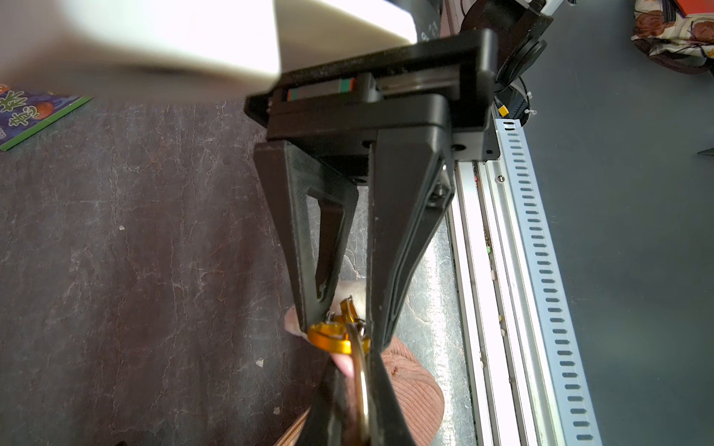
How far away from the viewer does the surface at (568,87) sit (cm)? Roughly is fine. 42 cm
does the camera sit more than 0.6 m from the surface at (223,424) Nope
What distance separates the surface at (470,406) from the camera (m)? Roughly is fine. 0.27 m
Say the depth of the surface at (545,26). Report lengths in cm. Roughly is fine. 26 cm
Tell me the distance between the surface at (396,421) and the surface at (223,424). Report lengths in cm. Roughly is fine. 29 cm
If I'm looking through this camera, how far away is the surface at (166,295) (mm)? 297 mm
